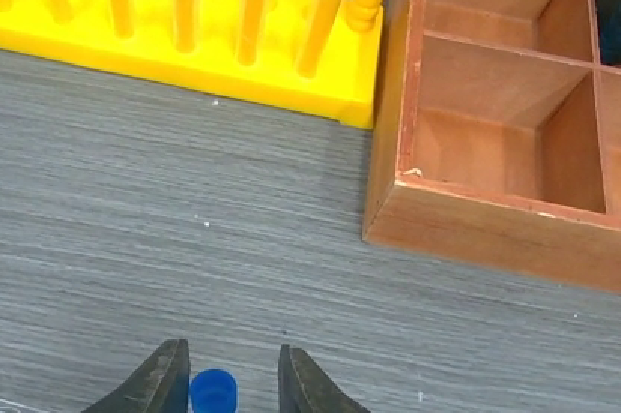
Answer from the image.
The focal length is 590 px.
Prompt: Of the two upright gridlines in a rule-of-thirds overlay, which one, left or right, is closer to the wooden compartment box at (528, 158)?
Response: right

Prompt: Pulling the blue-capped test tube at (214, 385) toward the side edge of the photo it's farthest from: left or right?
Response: right

